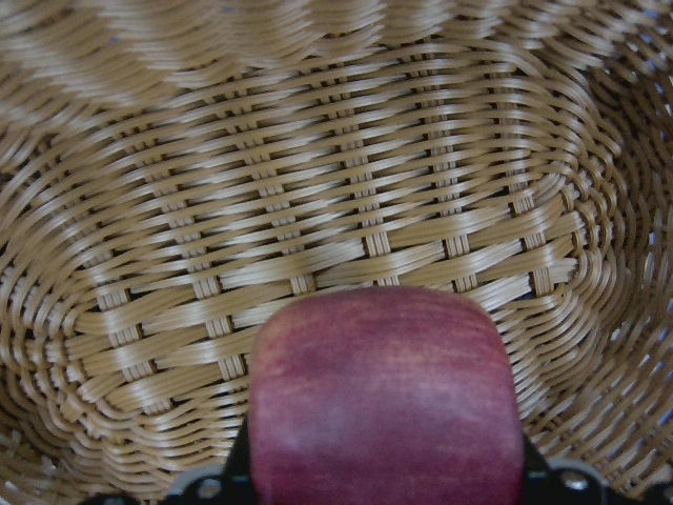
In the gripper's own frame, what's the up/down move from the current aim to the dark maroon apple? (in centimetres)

up by 2.6 cm

